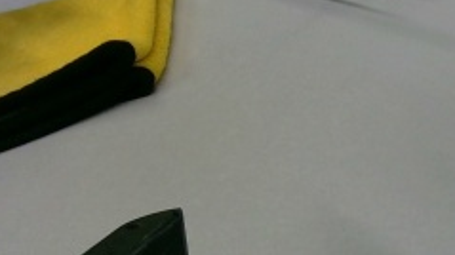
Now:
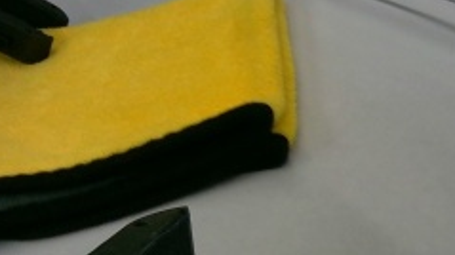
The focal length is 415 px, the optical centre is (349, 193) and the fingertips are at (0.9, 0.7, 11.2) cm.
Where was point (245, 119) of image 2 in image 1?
[112, 54]
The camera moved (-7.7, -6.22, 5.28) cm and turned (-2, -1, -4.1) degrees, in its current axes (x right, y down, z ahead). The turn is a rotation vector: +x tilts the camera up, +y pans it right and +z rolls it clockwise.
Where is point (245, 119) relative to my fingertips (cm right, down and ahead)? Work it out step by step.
Match in image 1: (112, 54)
Lens distortion: small
With the camera's turn undone = (112, 54) rotated by (2, 1, 4.1) degrees = (130, 23)
Parallax in x = 130 - 245 = -115 px
Pixels from centre = 130 - 349 = -219 px
Depth = (focal length × move right - pixels from centre × move ahead) / parallax = (415 × (-7.7) - (-219) × 5.28) / (-115) = (-3195.5 - (-1156.32)) / (-115) = -2039.18 / (-115) = 17.7 cm
Right of the camera = (x - centre x) × depth / focal length = (245 - 349) × 17.7 / 415 = -4.4 cm
Down from the camera = (y - centre y) × depth / focal length = (119 - 193) × 17.7 / 415 = -3.2 cm
Offset = (right, down, depth) - fingertips = (-4.4, -3.2, 17.7) - (0.9, 0.7, 11.2) = (-5.3, -3.9, 6.5) cm
Between the fingers? no
